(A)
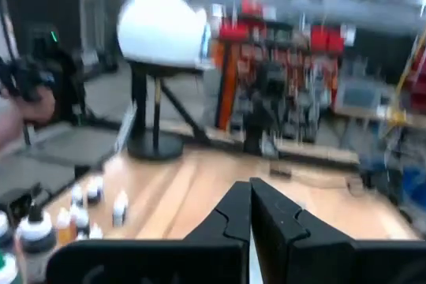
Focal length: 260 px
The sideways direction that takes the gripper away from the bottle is right.
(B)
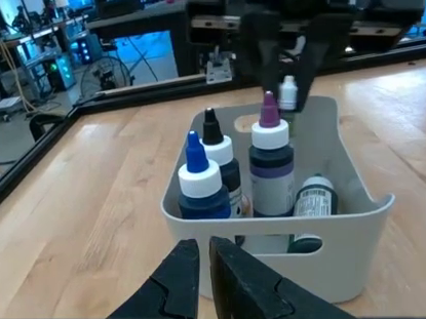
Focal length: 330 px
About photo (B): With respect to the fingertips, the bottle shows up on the right side of the frame.
